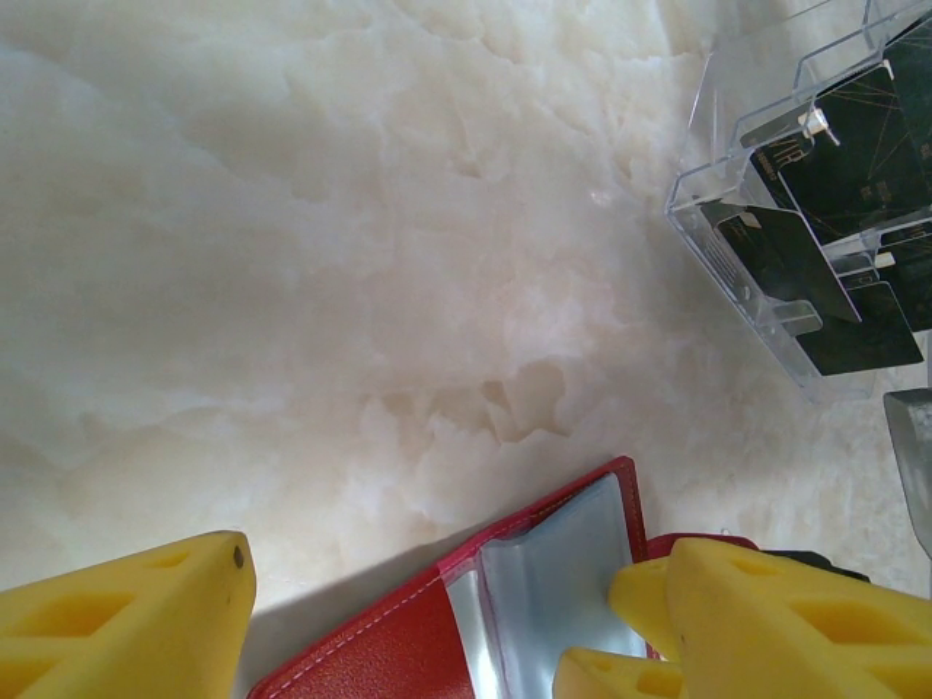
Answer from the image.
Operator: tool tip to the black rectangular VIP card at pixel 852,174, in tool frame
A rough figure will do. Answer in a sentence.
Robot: I can touch the black rectangular VIP card at pixel 852,174 with my fingertips by moving 173 mm right, 34 mm up and 192 mm forward.
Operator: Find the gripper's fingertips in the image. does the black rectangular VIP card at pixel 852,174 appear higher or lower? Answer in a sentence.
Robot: In the image, the black rectangular VIP card at pixel 852,174 appears higher than the gripper's fingertips.
